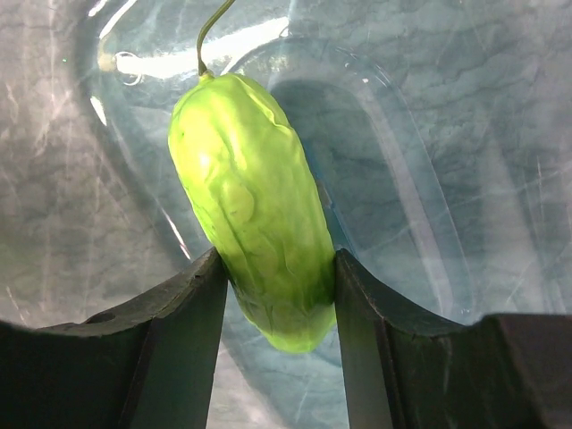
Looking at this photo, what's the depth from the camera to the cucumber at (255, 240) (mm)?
115 millimetres
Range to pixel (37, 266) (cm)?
21.9 centimetres
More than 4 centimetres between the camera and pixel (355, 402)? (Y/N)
Y
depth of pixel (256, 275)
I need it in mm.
122 millimetres
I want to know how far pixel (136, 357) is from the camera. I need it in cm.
6.2 centimetres
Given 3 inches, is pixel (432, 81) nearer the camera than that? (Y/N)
N
